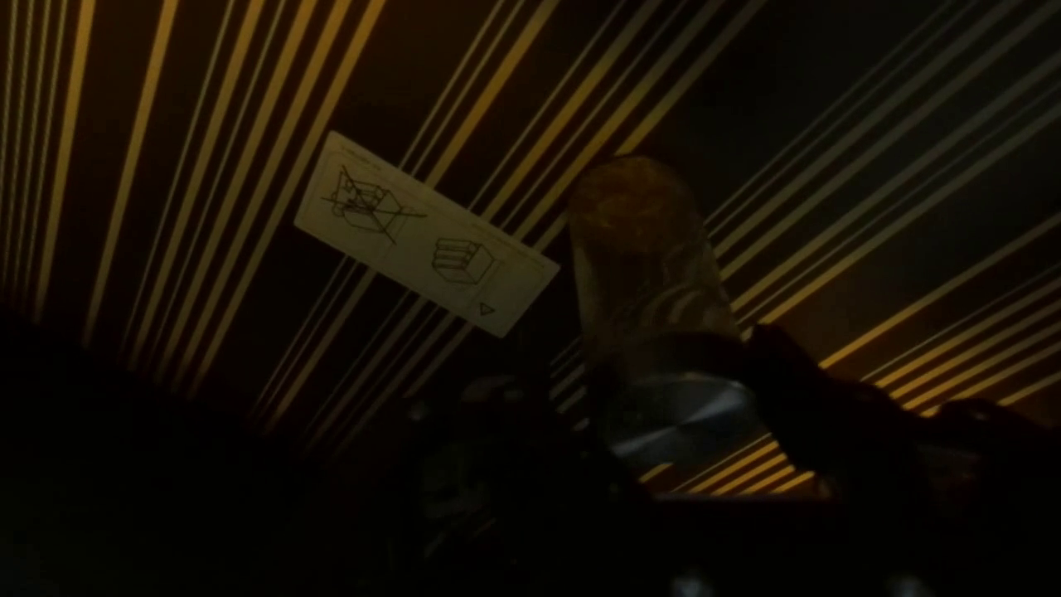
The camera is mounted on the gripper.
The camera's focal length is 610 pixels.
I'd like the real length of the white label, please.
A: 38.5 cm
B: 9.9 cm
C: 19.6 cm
B
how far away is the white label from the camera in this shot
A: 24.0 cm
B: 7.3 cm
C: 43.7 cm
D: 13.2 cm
A
